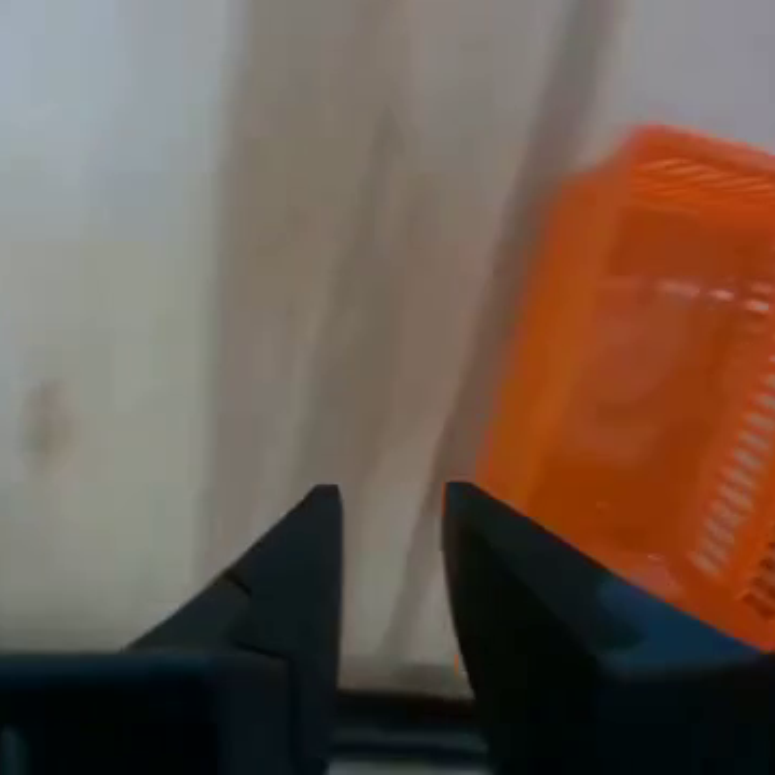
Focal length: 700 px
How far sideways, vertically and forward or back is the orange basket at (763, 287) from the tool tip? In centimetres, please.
right by 13.5 centimeters, up by 1.0 centimeters, forward by 13.2 centimeters

